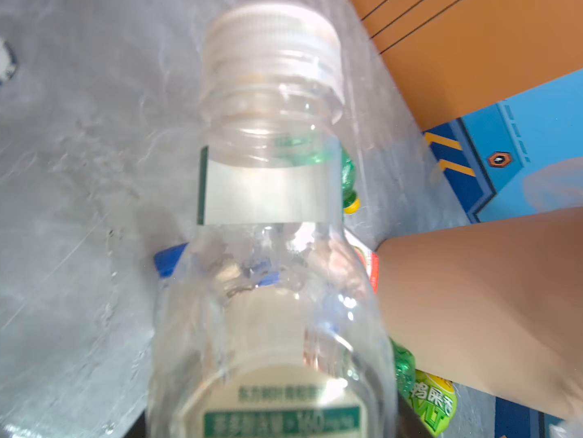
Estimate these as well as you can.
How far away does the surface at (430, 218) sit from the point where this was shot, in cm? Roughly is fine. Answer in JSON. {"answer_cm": 62}
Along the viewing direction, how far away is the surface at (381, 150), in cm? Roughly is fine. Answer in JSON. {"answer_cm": 52}
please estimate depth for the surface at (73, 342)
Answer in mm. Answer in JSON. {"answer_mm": 194}
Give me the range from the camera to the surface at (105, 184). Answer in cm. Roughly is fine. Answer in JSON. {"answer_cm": 22}
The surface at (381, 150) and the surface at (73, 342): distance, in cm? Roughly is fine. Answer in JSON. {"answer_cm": 50}
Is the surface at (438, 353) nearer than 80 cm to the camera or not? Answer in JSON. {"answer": true}
